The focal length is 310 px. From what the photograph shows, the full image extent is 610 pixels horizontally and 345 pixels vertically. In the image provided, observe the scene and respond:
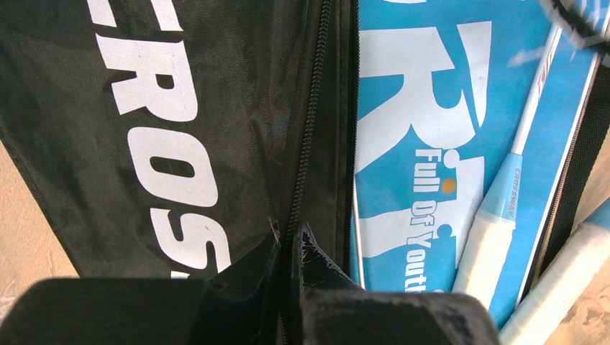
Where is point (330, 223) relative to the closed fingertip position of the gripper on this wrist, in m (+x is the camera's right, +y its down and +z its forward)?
(0.021, 0.006, 0.053)

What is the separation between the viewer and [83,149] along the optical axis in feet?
0.59

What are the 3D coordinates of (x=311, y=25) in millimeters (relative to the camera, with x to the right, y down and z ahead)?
(1, -83, 170)

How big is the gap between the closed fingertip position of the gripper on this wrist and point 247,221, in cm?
6.0

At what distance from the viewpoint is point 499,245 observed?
21.0cm

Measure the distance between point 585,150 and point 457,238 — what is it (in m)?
0.13

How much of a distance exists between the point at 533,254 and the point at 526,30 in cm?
16.6

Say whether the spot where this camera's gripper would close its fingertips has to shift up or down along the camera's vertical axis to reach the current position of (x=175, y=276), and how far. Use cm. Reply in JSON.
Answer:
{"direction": "down", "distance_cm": 4.3}

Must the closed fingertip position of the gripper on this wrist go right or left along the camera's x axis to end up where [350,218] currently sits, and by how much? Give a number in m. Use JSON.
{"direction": "right", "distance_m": 0.034}

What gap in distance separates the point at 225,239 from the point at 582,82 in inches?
10.65

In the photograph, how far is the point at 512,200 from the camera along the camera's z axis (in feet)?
0.68

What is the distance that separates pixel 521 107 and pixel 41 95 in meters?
0.30

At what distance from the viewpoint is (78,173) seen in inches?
7.24

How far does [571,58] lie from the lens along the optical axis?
210mm

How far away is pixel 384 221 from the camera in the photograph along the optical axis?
0.21m

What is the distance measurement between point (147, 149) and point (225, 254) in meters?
0.08

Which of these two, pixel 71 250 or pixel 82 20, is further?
pixel 71 250

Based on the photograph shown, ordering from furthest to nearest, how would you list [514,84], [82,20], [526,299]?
[526,299] → [514,84] → [82,20]

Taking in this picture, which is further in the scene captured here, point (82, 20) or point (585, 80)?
point (585, 80)

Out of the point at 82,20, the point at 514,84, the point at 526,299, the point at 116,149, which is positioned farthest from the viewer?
the point at 526,299

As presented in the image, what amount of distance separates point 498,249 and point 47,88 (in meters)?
0.30

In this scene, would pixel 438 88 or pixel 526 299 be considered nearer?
pixel 438 88

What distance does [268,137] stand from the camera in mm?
186

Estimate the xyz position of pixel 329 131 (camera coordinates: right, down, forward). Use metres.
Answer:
(0.012, -0.027, 0.188)

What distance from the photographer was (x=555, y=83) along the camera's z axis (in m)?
0.21

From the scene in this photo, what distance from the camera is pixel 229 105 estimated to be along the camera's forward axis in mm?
183

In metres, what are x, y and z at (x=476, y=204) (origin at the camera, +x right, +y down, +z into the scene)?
(0.121, 0.021, 0.222)
